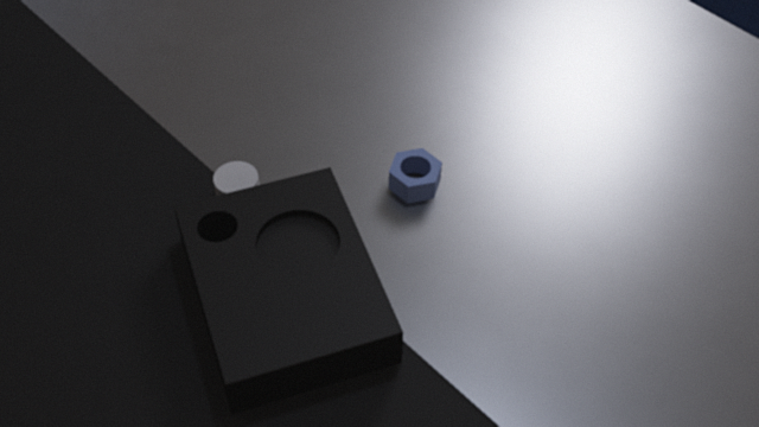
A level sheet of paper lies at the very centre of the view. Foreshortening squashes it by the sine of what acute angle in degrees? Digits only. 50
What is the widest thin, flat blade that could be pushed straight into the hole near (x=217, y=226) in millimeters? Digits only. 25
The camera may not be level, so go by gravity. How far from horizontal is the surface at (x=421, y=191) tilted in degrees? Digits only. 90
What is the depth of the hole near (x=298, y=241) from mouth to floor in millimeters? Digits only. 5
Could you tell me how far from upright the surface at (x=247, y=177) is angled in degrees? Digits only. 90
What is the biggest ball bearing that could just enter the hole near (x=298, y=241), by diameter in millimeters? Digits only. 51
